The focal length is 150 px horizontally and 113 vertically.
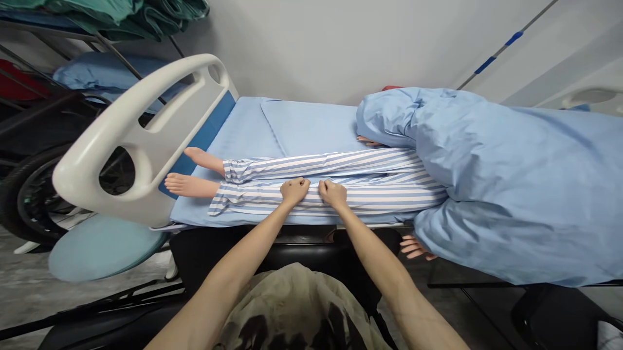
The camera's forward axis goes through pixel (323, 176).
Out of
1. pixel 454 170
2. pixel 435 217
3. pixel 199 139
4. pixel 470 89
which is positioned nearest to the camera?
pixel 454 170

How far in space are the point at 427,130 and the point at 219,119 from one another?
2.754 ft

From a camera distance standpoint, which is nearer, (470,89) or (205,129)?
(205,129)

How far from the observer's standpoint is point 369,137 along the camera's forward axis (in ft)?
2.412

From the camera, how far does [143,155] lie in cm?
38.8

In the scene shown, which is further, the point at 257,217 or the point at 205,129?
the point at 205,129

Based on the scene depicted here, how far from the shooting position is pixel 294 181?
0.429 metres

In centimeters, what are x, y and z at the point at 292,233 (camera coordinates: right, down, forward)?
(-21.3, 52.6, 104.8)

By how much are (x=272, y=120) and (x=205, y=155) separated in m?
0.439

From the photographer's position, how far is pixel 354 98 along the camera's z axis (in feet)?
4.024

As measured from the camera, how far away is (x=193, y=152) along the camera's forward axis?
1.402 ft

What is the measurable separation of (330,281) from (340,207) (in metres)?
0.283

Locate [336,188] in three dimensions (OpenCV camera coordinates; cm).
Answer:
(3.7, 4.7, 43.3)

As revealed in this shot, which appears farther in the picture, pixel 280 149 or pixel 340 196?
pixel 280 149

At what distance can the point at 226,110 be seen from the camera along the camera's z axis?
750 millimetres

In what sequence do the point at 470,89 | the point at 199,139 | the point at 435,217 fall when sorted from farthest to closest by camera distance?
the point at 470,89 → the point at 199,139 → the point at 435,217

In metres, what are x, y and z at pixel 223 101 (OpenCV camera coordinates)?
(-0.472, -0.460, 0.717)

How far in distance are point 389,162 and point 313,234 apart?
2.535ft

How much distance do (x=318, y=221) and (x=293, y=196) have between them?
0.184 m

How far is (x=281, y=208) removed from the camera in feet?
1.249

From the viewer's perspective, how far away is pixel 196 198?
0.500 metres

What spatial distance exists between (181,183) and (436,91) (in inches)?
36.71

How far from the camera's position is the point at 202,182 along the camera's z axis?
1.385 feet
